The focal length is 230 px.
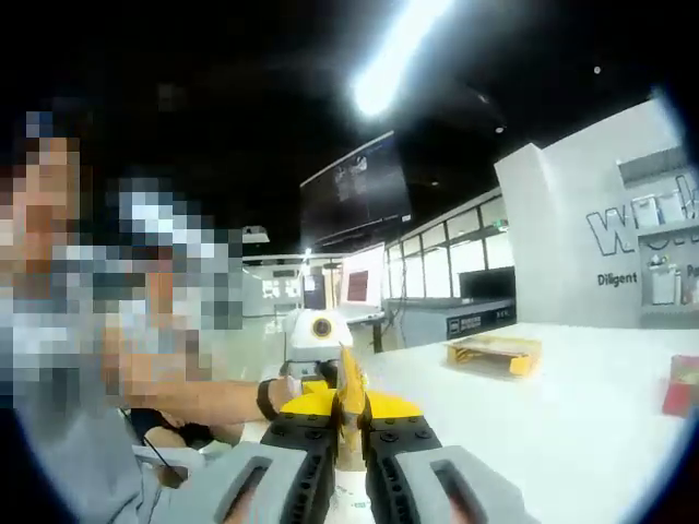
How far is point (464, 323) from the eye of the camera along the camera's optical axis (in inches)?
88.01

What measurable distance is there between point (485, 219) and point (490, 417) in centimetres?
404.0

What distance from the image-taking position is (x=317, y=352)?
268 millimetres

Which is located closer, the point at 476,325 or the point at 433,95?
the point at 433,95

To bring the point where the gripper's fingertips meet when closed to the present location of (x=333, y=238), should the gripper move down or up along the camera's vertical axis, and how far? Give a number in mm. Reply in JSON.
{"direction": "up", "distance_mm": 240}

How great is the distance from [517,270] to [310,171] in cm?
294.7

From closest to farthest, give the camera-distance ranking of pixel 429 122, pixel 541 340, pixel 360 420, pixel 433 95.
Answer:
pixel 360 420
pixel 541 340
pixel 433 95
pixel 429 122

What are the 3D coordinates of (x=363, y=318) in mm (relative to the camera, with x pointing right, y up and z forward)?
(36, -109, 733)

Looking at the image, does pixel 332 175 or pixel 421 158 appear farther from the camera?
pixel 421 158

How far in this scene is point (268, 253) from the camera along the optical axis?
17.115 feet

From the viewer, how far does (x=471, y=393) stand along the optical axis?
1.200 feet

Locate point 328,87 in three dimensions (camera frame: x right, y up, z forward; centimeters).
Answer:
(-21.2, 176.2, 150.2)

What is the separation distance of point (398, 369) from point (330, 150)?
2649 millimetres

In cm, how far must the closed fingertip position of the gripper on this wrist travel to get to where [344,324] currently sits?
16.3

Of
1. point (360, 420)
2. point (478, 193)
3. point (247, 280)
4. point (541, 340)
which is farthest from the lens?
point (247, 280)

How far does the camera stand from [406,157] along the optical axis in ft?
8.584

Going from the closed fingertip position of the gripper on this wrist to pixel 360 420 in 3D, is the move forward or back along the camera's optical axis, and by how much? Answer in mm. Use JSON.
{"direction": "back", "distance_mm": 42}

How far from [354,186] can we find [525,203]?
242.6 cm

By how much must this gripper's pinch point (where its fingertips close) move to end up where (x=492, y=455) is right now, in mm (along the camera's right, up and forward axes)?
(158, -152, 54)

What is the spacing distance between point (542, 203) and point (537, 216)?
16.8cm

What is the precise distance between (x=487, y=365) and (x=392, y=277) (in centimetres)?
567.0

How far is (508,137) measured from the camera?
1855 millimetres

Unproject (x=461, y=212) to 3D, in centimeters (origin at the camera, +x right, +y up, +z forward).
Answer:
(213.3, 140.3, 398.8)

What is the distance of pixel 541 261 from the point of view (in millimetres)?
1934

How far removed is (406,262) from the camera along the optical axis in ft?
19.037

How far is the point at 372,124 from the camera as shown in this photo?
203.1 centimetres

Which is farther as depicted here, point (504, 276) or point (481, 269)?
point (481, 269)
